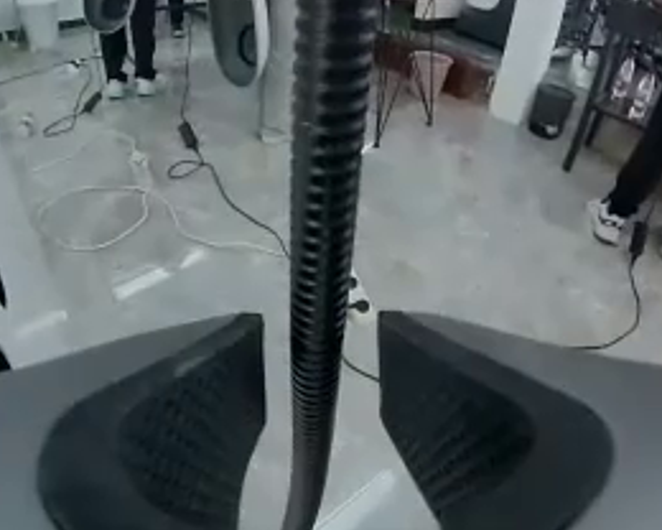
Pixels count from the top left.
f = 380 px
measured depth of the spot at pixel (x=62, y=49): 244.0 cm
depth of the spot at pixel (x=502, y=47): 225.5 cm
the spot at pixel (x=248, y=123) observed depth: 186.3 cm
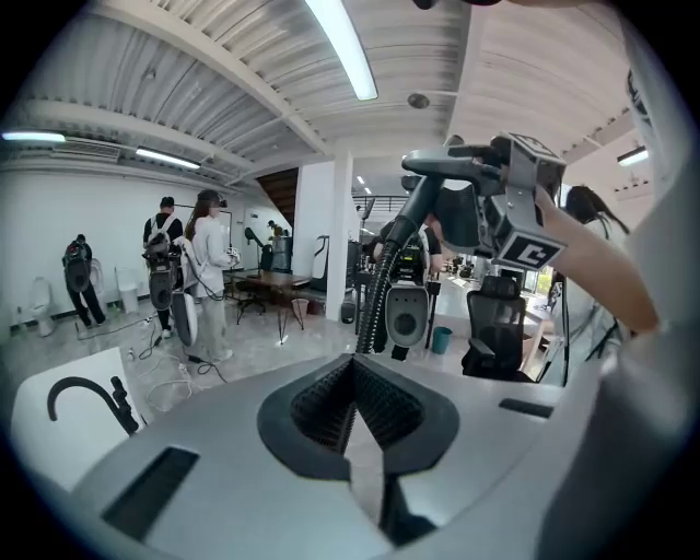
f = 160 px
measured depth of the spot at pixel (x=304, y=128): 179.7 cm
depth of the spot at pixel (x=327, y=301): 263.7 cm
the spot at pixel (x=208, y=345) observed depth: 131.9 cm
